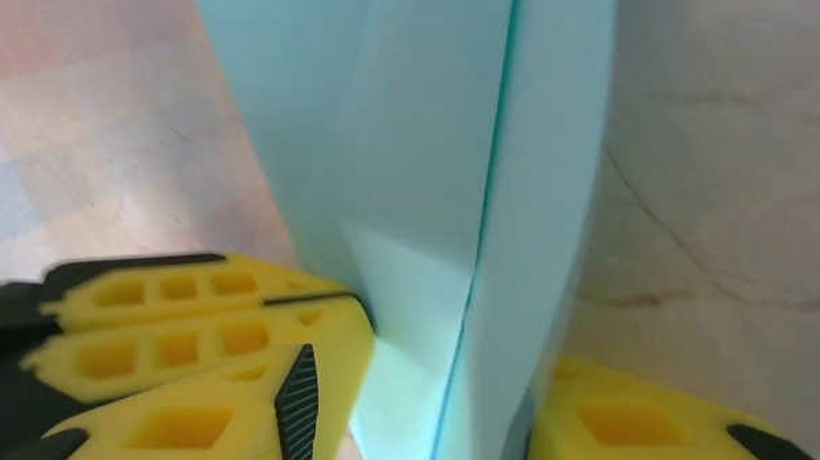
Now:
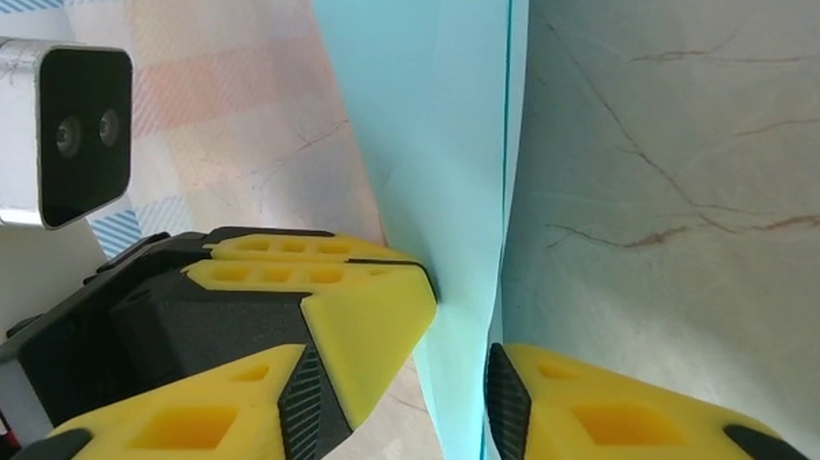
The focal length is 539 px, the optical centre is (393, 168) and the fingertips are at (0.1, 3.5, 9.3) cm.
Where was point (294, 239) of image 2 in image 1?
[175, 272]
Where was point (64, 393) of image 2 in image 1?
out of view
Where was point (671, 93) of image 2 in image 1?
[692, 143]
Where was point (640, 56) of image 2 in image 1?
[655, 93]
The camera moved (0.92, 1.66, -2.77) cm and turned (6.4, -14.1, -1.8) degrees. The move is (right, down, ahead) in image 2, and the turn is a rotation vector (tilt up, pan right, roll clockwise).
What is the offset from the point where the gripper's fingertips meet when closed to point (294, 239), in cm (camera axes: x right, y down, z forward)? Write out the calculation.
Same point in image 1: (175, 272)
Lens distortion: small
Corrected for the turn = (175, 272) rotated by (-6.4, 14.1, 1.8) degrees = (311, 323)
Parallax in y = 323 - 239 = 84 px
Pixels from centre = 323 - 168 = 155 px
Depth = (focal length * move down - pixels from centre * move ahead) / parallax = (539 * 1.66 - 155 * (-2.77)) / 84 = (894.74 - (-429.35)) / 84 = 1324.09 / 84 = 15.8 cm
Right of the camera = (x - centre x) * depth / focal length = (294 - 393) * 15.8 / 539 = -2.9 cm
Down from the camera = (y - centre y) * depth / focal length = (239 - 168) * 15.8 / 539 = 2.1 cm
From the fingertips = (right, down, depth) - fingertips = (-2.9, 2.1, 15.8) - (0.1, 3.5, 9.3) = (-3.0, -1.4, 6.5) cm
Between the fingers? no
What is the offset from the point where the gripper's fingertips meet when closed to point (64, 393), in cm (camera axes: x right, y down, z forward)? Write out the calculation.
Same point in image 1: out of view, so can't triangulate
Estimated depth ~ 11.1 cm
Right of the camera = (x - centre x) * depth / focal length = (64 - 393) * 11.1 / 539 = -6.8 cm
Down from the camera = (y - centre y) * depth / focal length = (393 - 168) * 11.1 / 539 = 4.6 cm
From the fingertips = (right, down, depth) - fingertips = (-6.8, 4.6, 11.1) - (0.1, 3.5, 9.3) = (-6.9, 1.1, 1.8) cm
Between the fingers? no
